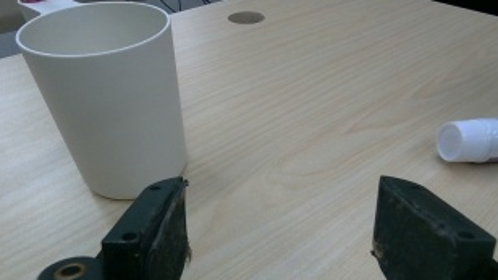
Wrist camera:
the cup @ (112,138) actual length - 115 mm.
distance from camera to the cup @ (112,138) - 186 mm.
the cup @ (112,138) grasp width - 65 mm.
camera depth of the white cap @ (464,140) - 221 mm.
